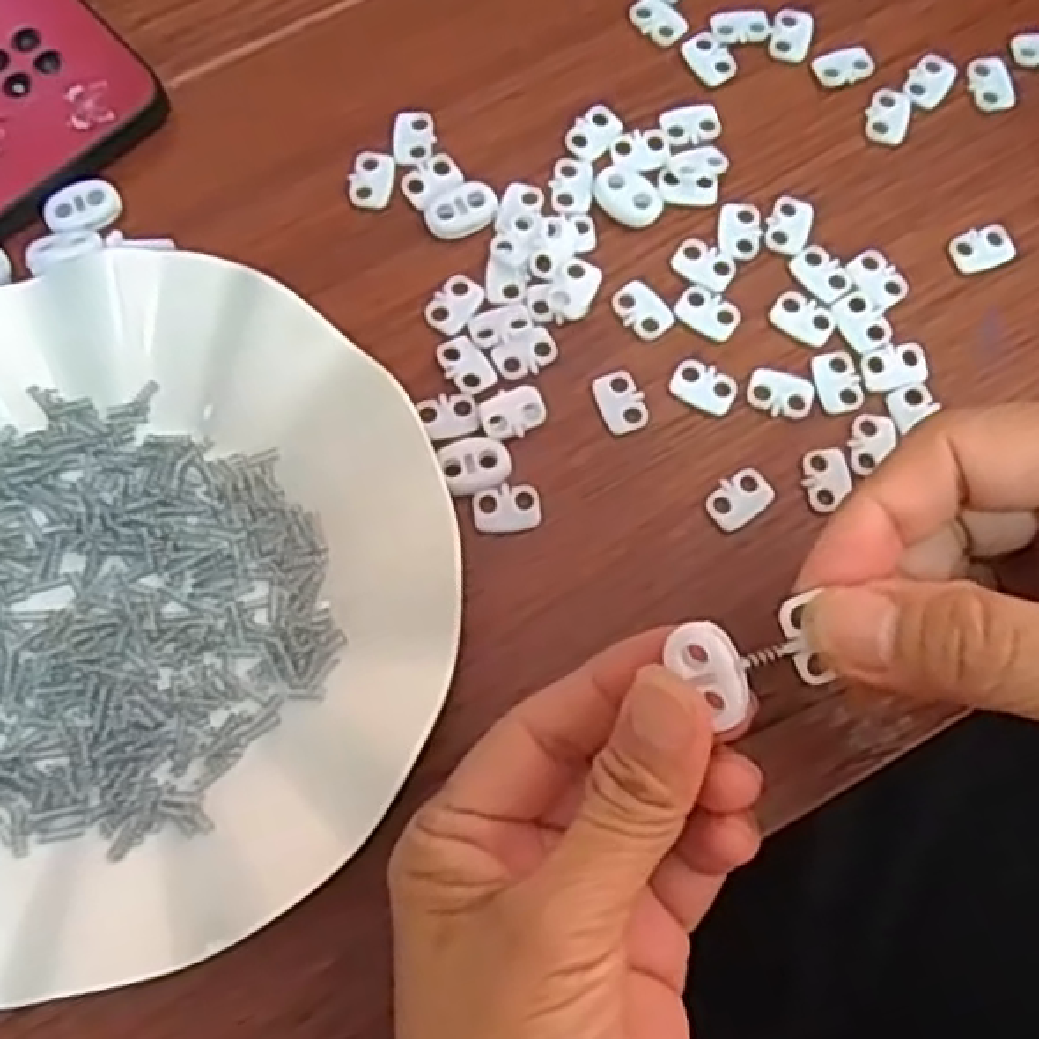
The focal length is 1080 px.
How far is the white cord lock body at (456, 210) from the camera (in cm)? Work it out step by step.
Edges: (427, 229), (495, 194)
Actual size ~ 2.4 cm
Size in the image = sqrt((495 - 427)**2 + (229 - 194)**2) = 76 px
Distance = focal length * actual size / size in the image = 1080 * 2.4 / 76 = 34.1 cm
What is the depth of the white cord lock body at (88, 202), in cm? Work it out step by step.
Edges: (42, 208), (122, 204)
Actual size ~ 2.4 cm
Size in the image = sqrt((122 - 42)**2 + (208 - 204)**2) = 80 px
Distance = focal length * actual size / size in the image = 1080 * 2.4 / 80 = 32.4 cm
